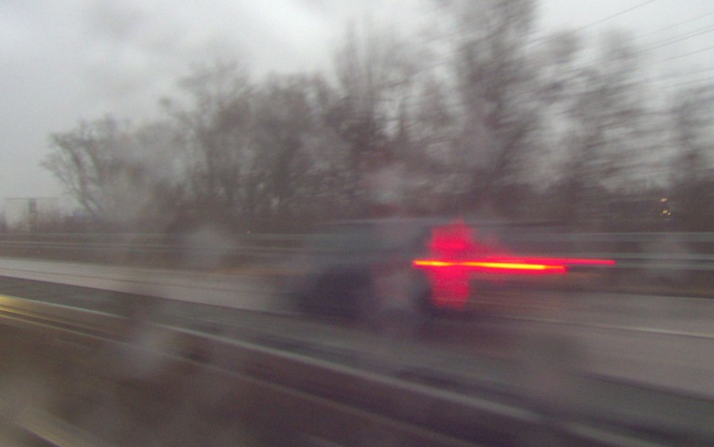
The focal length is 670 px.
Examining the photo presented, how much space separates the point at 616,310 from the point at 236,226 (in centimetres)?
2698

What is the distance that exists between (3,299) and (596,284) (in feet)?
22.6

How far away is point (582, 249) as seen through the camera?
20.9ft

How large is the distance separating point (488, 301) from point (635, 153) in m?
14.2

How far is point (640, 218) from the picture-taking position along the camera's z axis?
16.5m

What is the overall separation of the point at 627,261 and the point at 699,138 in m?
11.3

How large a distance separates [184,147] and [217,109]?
39.9 feet

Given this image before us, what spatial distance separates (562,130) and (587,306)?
1554 centimetres

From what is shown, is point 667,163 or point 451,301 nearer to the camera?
point 451,301

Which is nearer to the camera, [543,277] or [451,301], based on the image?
[543,277]

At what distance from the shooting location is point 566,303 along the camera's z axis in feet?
20.9

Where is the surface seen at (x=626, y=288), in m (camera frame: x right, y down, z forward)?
(2.71, 0.64, 6.51)

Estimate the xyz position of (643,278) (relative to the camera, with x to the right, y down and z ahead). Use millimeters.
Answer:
(3009, 563, 6783)

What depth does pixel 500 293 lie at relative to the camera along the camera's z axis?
6.90 m

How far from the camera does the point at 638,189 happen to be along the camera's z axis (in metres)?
19.5

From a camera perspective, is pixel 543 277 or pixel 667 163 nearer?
pixel 543 277

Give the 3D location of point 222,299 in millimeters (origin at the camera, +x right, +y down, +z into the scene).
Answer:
(-2628, 1464, 13936)

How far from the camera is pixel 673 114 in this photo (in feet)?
54.1

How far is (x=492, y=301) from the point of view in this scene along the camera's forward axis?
22.6 feet

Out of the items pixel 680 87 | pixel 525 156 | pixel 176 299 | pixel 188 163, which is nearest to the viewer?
pixel 176 299

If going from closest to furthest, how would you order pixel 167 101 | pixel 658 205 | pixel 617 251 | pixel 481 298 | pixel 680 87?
pixel 617 251, pixel 481 298, pixel 680 87, pixel 658 205, pixel 167 101

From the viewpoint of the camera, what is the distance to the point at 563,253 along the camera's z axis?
6.47m

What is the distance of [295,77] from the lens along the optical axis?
42075 millimetres
